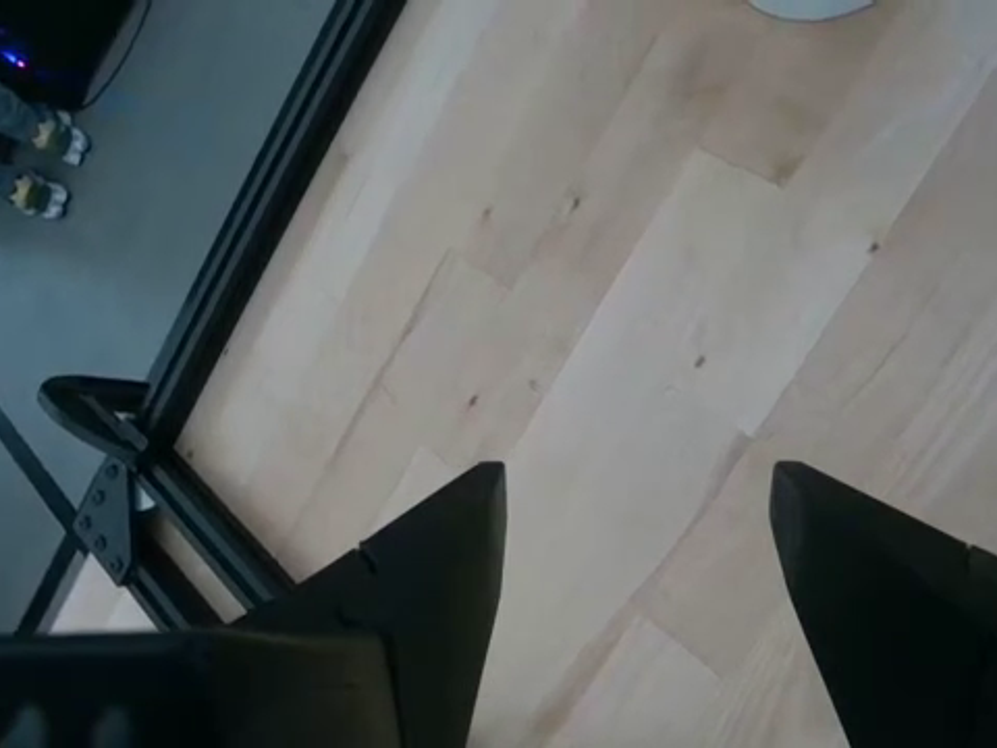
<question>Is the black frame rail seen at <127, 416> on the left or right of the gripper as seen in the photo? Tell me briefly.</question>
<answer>Left, I think.</answer>
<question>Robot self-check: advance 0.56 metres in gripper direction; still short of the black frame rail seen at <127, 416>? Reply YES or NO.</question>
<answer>NO.</answer>
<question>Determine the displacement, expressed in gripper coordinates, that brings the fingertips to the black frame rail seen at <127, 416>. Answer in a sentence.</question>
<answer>The gripper should go 0.304 metres left, 0.112 metres down and 0.296 metres forward.</answer>
